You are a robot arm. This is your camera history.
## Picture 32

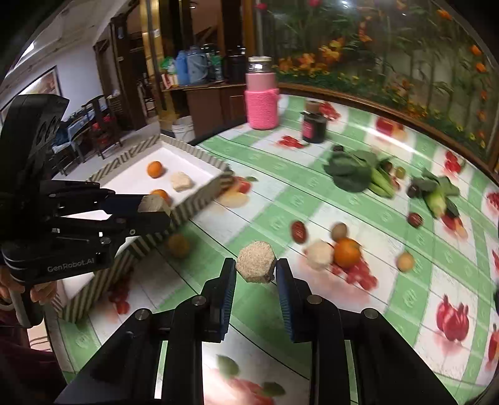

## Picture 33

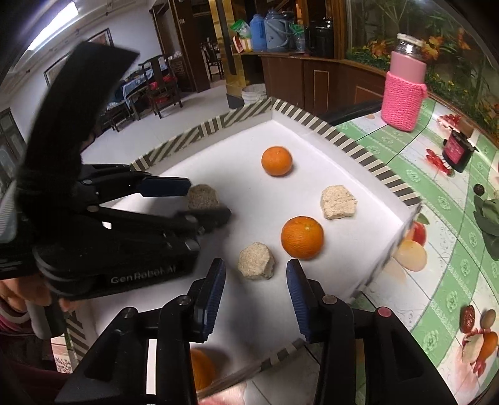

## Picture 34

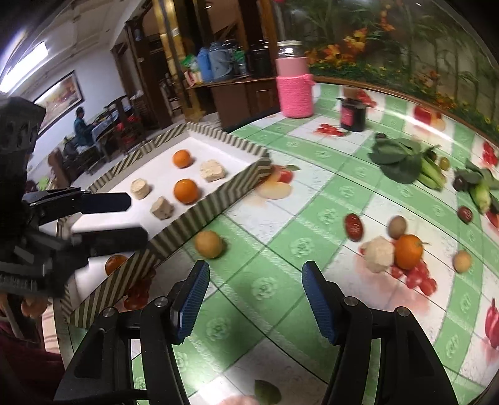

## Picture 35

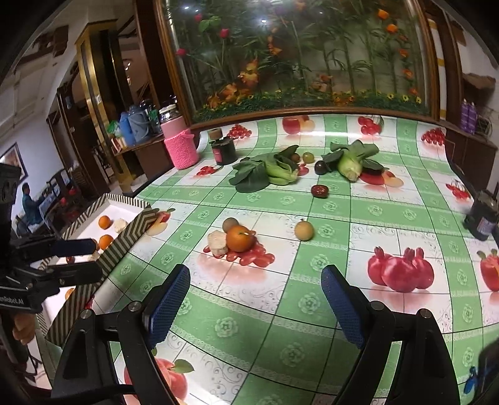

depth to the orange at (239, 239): 0.21m
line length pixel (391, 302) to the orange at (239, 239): 0.18m
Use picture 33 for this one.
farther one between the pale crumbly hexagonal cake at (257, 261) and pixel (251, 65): pixel (251, 65)
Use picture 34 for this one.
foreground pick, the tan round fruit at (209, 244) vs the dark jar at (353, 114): the tan round fruit
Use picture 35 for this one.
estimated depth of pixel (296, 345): 0.13m
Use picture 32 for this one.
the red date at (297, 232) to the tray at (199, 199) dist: 0.13m
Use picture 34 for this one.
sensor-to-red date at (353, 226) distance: 0.16m
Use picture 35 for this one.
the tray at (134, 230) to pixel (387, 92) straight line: 1.41m
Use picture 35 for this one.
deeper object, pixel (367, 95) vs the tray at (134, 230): pixel (367, 95)
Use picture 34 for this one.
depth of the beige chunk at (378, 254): 0.14m
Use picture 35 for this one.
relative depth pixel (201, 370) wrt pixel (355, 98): -0.78m
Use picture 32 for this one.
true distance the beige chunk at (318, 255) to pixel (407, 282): 0.12m
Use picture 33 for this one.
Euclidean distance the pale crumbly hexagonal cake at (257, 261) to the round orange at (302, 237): 0.03m
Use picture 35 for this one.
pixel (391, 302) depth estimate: 0.14m
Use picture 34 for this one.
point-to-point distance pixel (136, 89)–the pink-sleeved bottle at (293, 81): 4.60m
